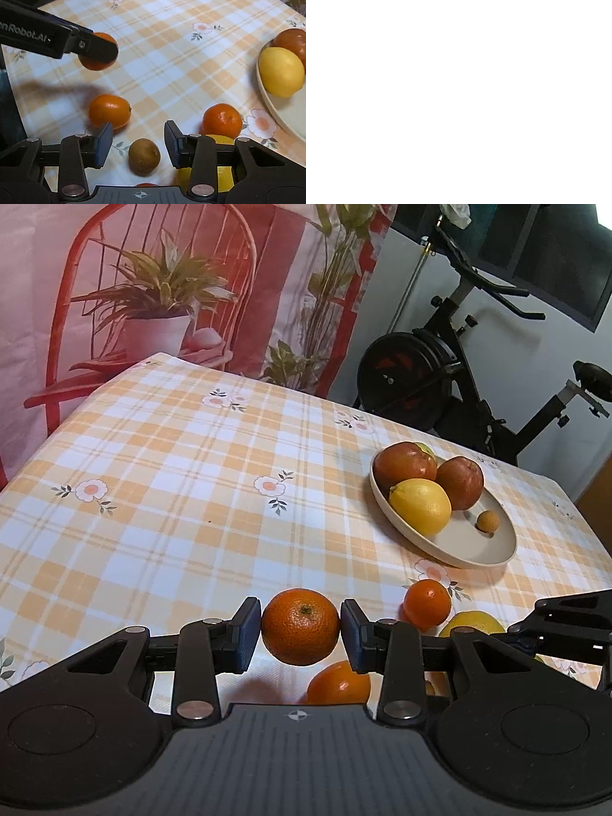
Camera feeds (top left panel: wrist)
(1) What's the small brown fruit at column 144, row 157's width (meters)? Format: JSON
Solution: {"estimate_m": 0.028}
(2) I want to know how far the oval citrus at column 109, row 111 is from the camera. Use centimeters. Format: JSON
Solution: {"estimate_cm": 19.8}
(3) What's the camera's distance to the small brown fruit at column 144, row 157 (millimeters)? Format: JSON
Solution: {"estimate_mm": 175}
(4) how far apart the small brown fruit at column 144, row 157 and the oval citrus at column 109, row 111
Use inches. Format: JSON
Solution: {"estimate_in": 2.1}
